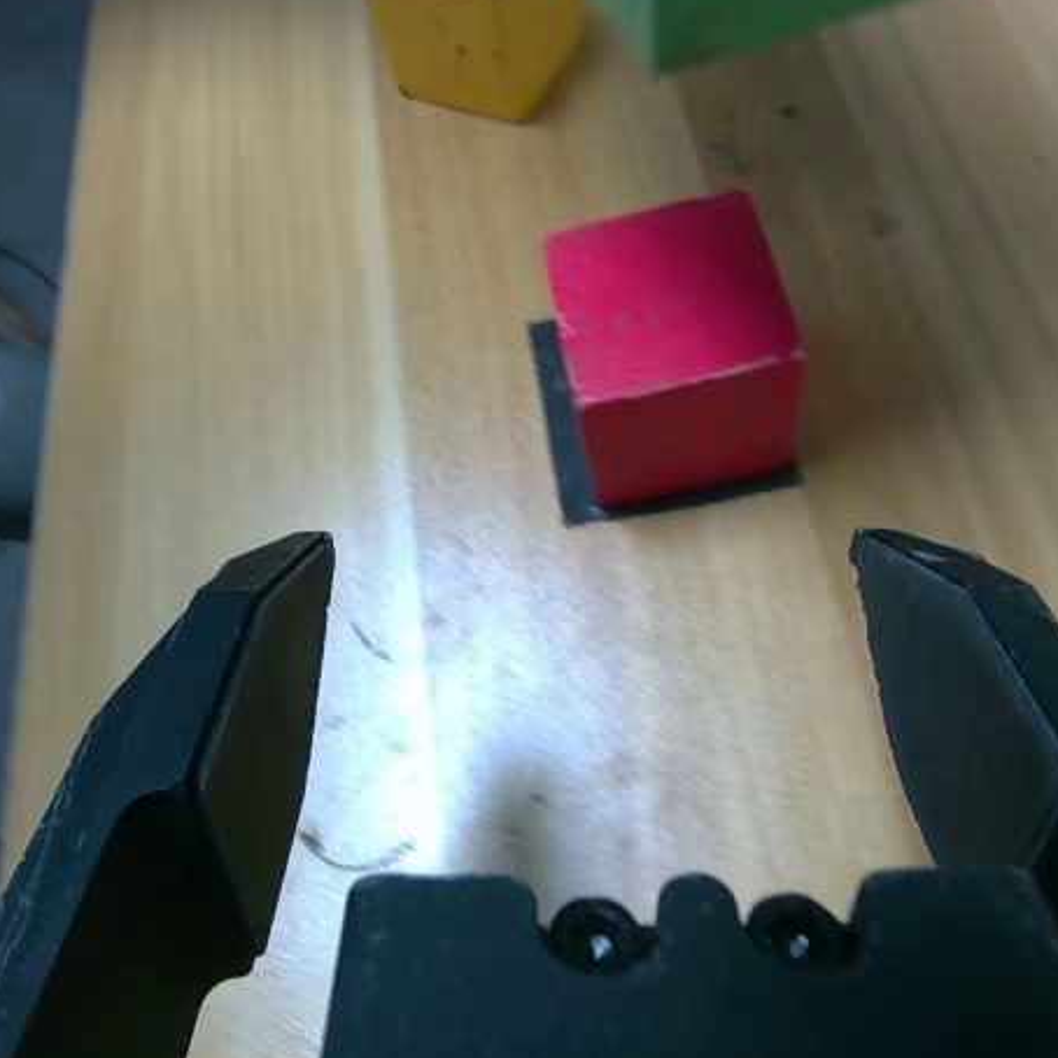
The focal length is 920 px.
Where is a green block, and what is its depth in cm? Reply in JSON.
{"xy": [683, 17], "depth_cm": 10.4}
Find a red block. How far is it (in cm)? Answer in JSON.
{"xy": [683, 348], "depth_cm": 16.0}
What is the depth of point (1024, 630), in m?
0.09
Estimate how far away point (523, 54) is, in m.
0.23
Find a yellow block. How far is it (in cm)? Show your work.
Location: (481, 40)
Endpoints: (385, 45), (576, 45)
Apparent size = 576 - 385 = 191 px
Real size ~ 5.2 cm
Distance = focal length * real size / apparent size = 920 * 5.2 / 191 = 25.0 cm
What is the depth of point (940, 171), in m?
0.21
